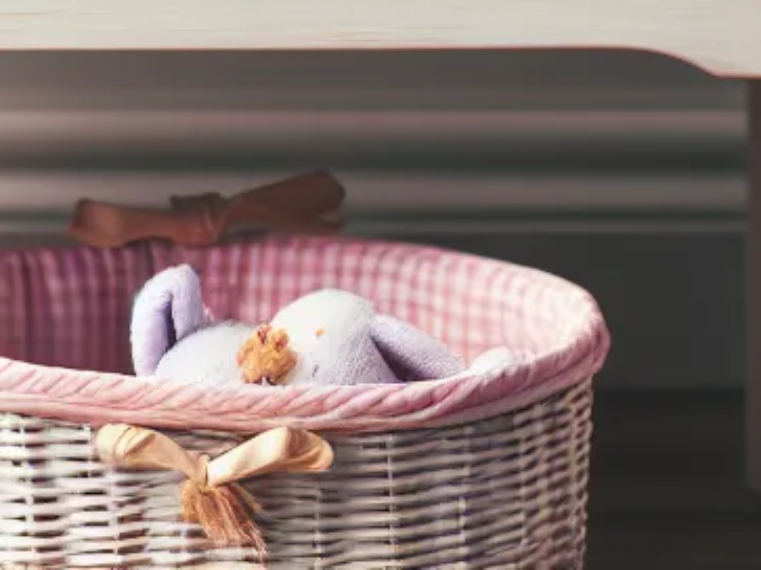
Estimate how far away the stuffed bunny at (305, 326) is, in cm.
209.9
